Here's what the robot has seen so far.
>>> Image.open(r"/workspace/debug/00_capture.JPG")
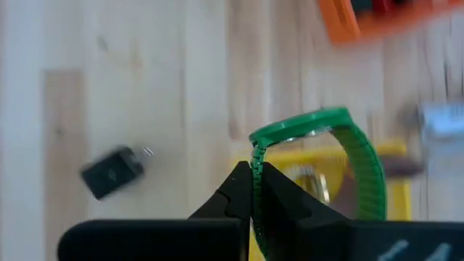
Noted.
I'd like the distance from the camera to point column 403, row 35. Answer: About 27.0 centimetres
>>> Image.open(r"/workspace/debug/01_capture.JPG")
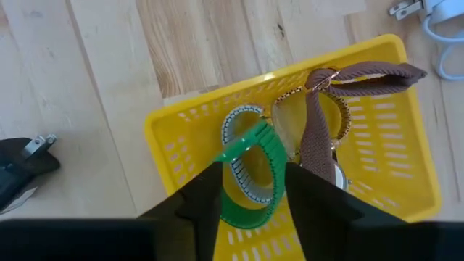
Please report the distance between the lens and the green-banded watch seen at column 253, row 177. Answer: About 18.1 centimetres
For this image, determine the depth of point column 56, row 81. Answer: About 17.1 centimetres
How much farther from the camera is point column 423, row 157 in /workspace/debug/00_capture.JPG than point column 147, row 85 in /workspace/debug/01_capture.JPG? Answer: 9.4 centimetres
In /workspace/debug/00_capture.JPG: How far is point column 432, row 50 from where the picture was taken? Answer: About 27.5 centimetres
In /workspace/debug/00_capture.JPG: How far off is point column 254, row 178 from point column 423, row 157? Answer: About 28.1 centimetres
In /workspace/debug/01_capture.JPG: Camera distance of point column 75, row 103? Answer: About 17.4 centimetres
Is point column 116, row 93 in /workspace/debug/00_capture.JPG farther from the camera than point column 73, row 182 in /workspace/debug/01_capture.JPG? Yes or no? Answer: Yes
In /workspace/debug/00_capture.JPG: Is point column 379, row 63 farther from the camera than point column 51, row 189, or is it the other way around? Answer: Point column 379, row 63
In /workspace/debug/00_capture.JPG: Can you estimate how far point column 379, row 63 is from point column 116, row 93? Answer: About 28.6 centimetres
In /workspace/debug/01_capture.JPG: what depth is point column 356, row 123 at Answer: About 18.4 centimetres
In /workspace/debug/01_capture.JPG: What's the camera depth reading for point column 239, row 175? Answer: About 17.0 centimetres
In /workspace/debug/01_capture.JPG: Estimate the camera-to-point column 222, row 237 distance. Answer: About 16.6 centimetres
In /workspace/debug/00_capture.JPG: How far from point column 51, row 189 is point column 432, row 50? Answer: About 43.8 centimetres
